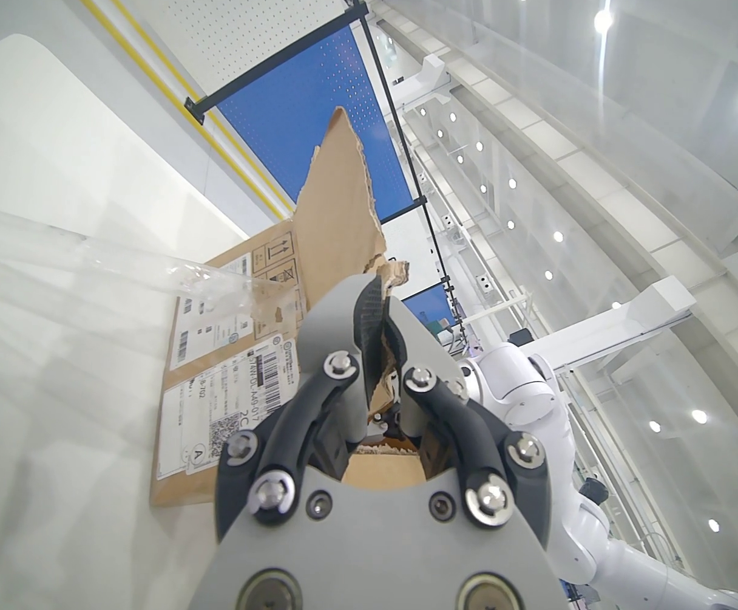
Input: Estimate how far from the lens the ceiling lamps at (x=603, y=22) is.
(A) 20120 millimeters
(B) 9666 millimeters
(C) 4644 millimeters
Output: (C)
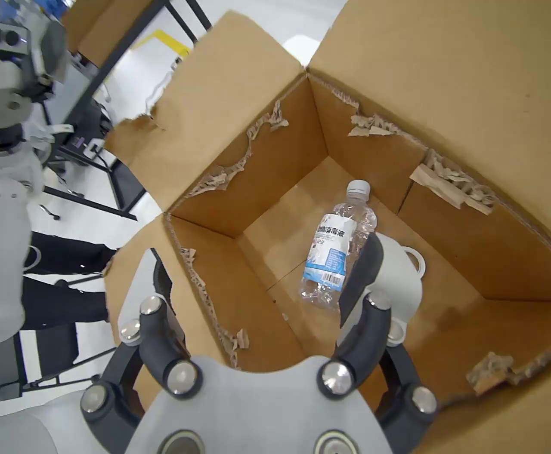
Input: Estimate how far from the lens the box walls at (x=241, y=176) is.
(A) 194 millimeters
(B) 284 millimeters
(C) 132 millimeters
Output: (B)
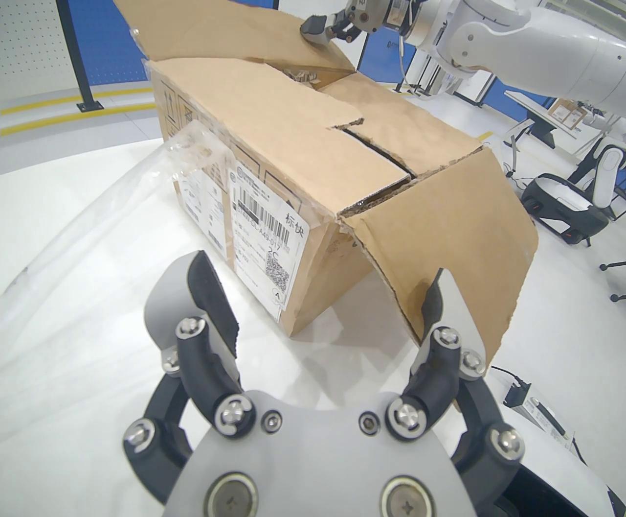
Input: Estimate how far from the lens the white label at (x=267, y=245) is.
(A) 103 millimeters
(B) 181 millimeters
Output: (B)
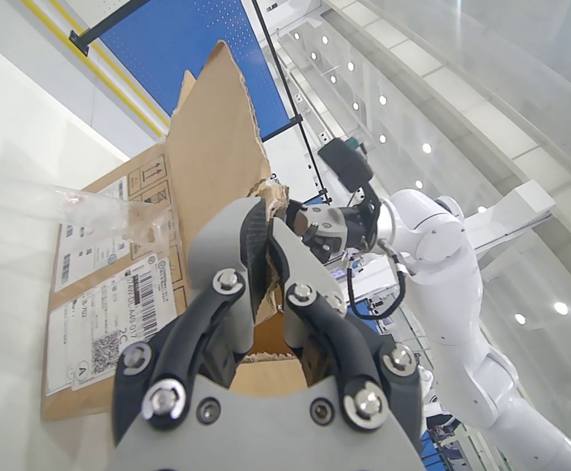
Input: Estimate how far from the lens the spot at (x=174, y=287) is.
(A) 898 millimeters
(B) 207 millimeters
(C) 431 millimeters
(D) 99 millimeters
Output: (B)
